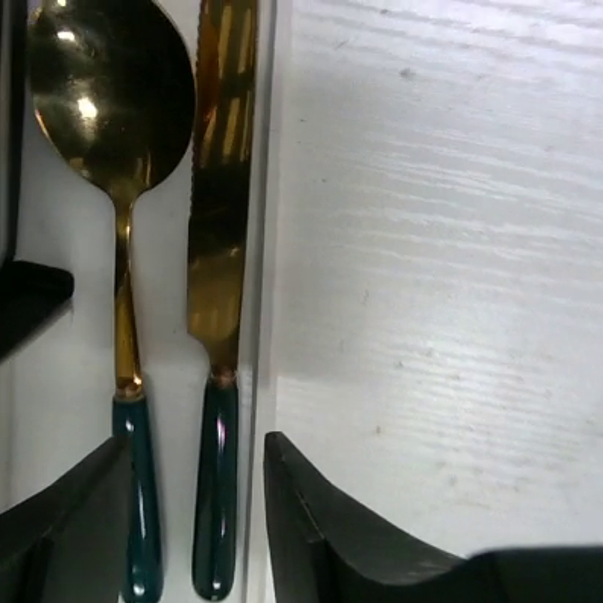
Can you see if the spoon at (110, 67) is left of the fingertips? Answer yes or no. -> yes
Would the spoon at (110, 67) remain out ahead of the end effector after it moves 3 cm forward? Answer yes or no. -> yes
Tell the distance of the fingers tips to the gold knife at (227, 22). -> 3.9 in.
